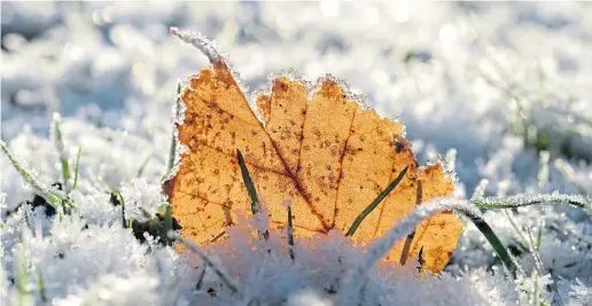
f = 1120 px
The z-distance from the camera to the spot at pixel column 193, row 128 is 7.2 in.
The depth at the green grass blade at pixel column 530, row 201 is 7.5 in.
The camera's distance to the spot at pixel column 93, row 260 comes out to 6.5 in.
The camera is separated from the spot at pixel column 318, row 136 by 7.3 in.
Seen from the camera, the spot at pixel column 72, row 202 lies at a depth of 7.8 in.
